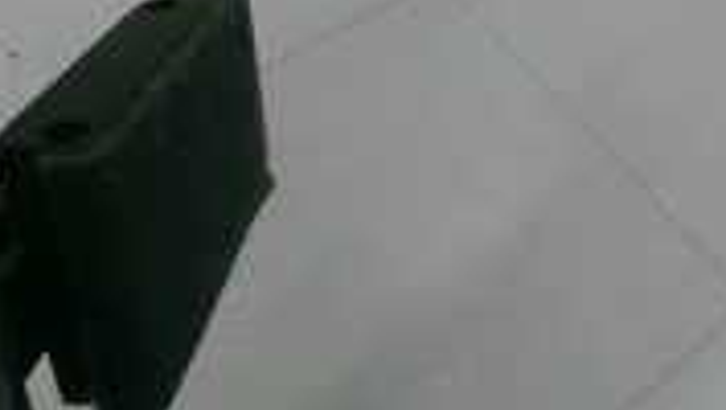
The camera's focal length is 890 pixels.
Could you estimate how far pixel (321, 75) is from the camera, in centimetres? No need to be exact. 18 centimetres, roughly.
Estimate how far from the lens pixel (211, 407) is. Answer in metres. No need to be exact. It's roughly 0.15 metres from the lens.
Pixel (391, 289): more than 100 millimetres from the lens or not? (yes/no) Yes
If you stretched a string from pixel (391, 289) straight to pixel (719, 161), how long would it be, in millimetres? approx 67 millimetres
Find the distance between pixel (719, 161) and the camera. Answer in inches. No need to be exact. Maybe 6 inches.
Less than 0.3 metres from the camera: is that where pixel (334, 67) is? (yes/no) Yes
